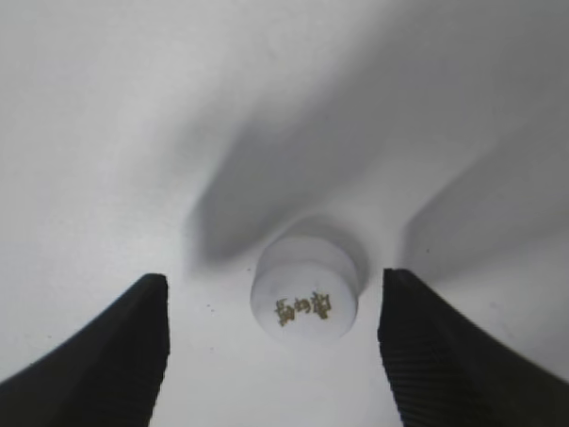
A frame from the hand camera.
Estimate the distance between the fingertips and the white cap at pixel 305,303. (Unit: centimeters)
1.7
